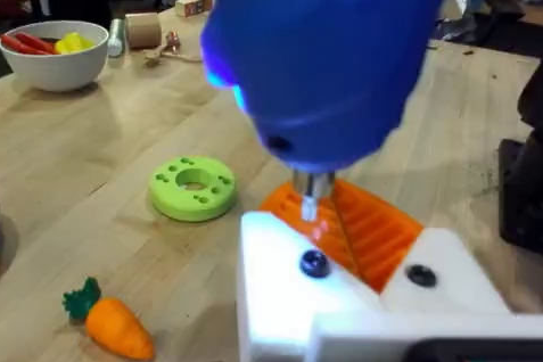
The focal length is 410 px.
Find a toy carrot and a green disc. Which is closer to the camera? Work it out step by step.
Toy carrot: pixel (113, 325), depth ≈ 28.3 cm
Green disc: pixel (191, 181), depth ≈ 44.3 cm
Depths: 28.3 < 44.3
Answer: toy carrot
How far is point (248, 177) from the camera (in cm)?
46.4
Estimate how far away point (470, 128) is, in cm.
57.1
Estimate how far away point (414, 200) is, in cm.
44.2
